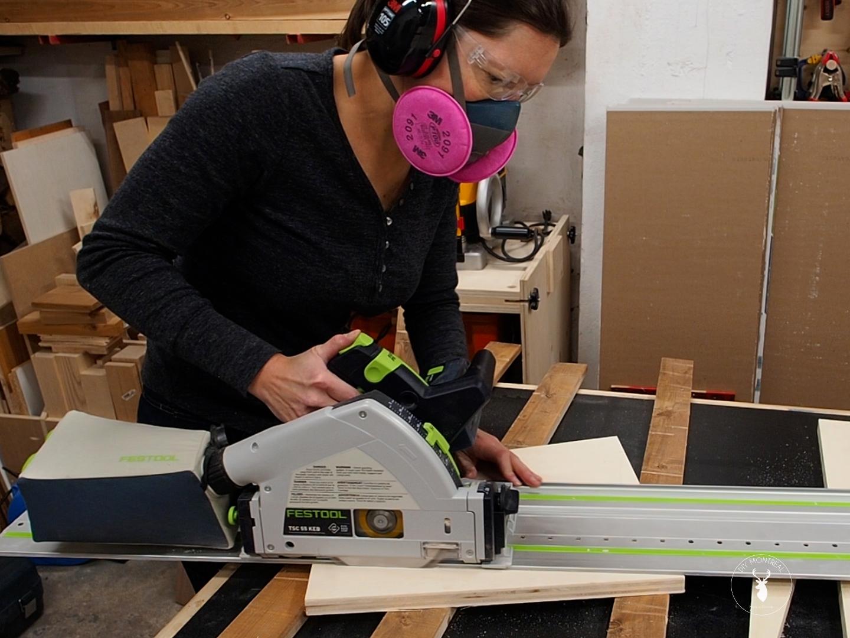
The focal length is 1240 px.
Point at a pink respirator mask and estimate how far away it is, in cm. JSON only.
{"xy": [450, 127], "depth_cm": 148.6}
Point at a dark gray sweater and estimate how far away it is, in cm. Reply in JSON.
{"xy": [264, 241], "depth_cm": 156.1}
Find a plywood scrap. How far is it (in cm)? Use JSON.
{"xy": [40, 131], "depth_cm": 283.4}
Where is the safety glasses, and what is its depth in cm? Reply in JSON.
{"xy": [494, 71], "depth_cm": 148.8}
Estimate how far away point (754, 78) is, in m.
2.363
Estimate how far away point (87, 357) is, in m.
2.757
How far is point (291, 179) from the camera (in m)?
1.540
